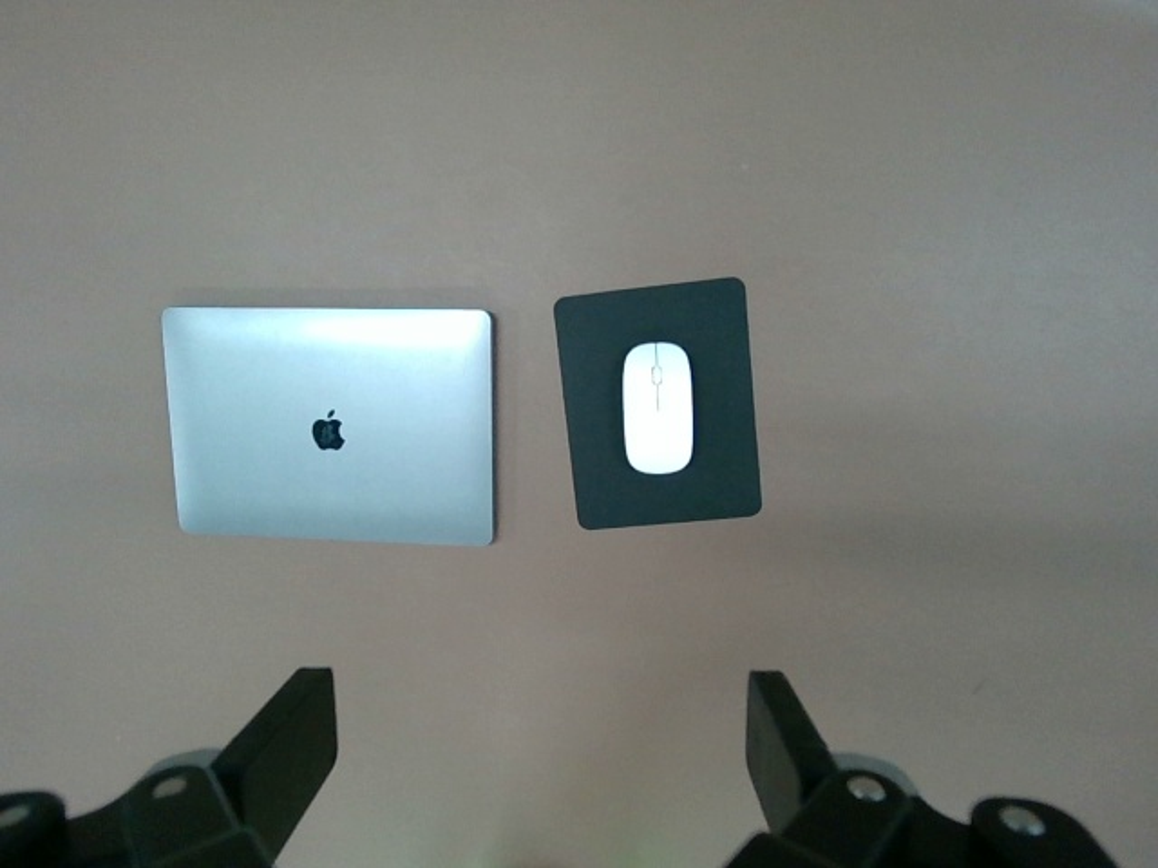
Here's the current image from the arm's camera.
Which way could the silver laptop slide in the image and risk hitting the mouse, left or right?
right
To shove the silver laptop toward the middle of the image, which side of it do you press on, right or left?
left
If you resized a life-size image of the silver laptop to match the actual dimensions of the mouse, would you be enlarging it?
no
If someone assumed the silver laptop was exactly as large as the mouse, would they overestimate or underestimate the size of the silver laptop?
underestimate
